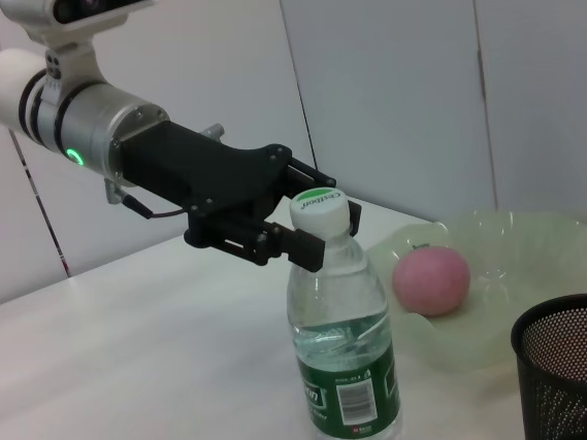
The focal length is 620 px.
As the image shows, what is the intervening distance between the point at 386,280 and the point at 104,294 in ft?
1.229

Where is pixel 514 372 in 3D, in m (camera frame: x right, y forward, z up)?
(0.163, 0.463, -0.113)

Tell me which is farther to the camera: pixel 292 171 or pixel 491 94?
pixel 491 94

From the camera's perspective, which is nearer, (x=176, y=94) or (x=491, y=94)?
(x=491, y=94)

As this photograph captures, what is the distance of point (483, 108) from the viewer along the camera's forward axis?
61.5cm

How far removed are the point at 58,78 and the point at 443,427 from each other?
334 mm

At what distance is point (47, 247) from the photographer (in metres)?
0.846

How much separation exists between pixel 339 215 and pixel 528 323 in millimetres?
118

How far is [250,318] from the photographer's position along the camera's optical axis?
2.073ft

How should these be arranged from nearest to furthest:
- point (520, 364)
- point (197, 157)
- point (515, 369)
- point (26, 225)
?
point (520, 364) < point (197, 157) < point (515, 369) < point (26, 225)

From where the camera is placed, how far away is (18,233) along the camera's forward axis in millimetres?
825

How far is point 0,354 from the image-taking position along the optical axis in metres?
0.678

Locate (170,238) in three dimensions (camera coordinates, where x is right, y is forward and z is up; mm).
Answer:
(-181, 923, -27)

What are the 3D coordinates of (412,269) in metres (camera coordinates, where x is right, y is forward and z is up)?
(0.103, 0.541, -0.043)

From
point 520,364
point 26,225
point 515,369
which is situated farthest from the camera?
point 26,225

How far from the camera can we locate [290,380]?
20.31 inches

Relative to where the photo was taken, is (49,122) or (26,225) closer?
(49,122)

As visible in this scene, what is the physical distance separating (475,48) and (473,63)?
0.014 metres

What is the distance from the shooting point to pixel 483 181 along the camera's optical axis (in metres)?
0.654

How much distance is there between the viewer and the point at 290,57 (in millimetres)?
945

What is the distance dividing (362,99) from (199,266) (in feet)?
0.986

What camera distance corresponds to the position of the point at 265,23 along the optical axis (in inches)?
36.04

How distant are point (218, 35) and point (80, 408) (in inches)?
21.61
